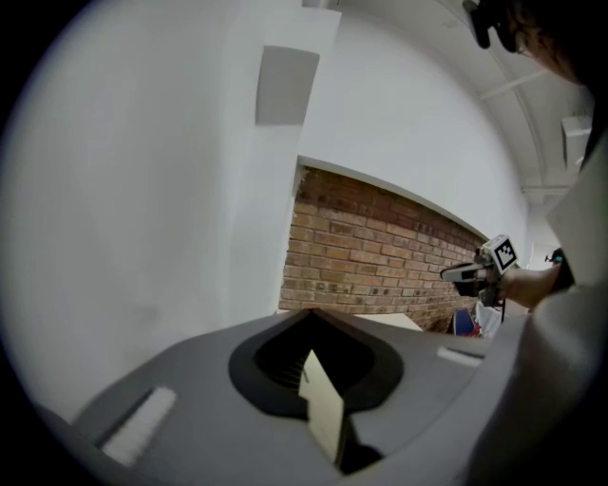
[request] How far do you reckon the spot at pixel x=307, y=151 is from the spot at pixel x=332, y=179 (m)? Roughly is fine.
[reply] Approx. 0.21 meters.
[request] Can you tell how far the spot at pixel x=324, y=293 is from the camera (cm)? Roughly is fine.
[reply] Approx. 68 centimeters.
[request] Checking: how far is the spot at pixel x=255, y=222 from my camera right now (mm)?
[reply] Approx. 401 millimeters.
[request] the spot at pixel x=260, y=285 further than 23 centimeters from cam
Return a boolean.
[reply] True
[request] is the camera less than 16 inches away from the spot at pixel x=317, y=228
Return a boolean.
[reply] False
